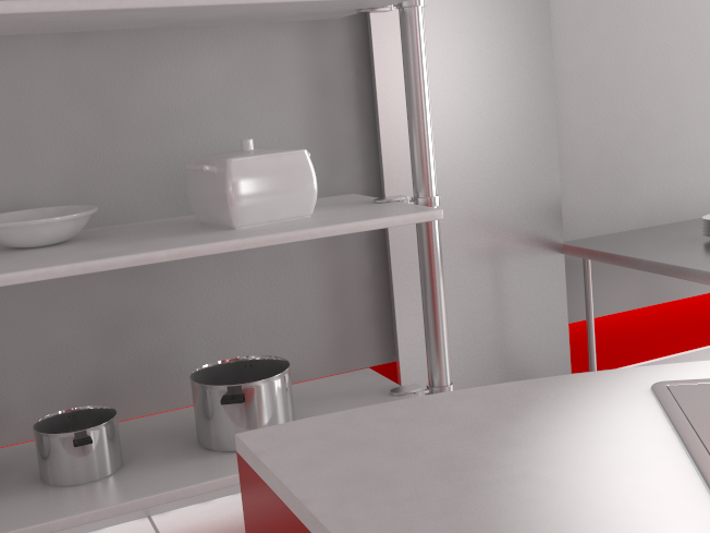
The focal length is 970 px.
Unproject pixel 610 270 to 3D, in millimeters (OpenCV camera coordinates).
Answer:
(848, 15, 3174)

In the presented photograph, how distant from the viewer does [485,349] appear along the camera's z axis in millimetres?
2940

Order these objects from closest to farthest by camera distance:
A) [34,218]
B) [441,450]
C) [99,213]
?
[441,450]
[34,218]
[99,213]

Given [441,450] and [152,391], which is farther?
[152,391]

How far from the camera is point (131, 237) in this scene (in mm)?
2234

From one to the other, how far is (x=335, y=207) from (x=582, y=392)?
4.82 feet

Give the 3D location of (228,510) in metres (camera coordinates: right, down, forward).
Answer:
(-0.38, 0.73, 2.95)

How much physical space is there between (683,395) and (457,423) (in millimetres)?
232

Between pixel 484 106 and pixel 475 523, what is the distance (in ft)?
7.20

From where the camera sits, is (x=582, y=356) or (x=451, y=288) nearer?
(x=451, y=288)

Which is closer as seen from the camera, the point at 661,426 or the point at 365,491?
the point at 365,491

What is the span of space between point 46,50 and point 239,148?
0.54m

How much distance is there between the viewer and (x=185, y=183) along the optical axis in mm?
2583

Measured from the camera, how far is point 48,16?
195 centimetres

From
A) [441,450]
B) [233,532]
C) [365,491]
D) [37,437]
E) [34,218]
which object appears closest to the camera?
[365,491]

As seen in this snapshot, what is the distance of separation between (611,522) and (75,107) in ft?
6.63

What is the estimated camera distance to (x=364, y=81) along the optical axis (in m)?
2.74

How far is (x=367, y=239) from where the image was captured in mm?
2811

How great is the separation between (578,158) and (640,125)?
0.88 feet

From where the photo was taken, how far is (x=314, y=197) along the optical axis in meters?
2.29

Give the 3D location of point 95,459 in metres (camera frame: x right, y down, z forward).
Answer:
(-0.57, 0.42, 2.16)

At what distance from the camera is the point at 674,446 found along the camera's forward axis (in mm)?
862

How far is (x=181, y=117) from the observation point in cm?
255
